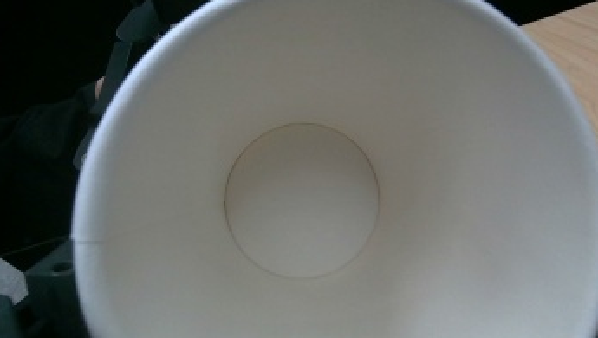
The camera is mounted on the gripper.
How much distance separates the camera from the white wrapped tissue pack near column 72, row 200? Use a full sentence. This photo doesn't show any white wrapped tissue pack.
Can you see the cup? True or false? True.
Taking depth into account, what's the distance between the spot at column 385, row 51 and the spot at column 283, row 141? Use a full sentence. Measured in 3D, the distance from the spot at column 385, row 51 to the spot at column 283, row 141 is 0.052 m.
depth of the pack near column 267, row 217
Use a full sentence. This photo doesn't show any pack.
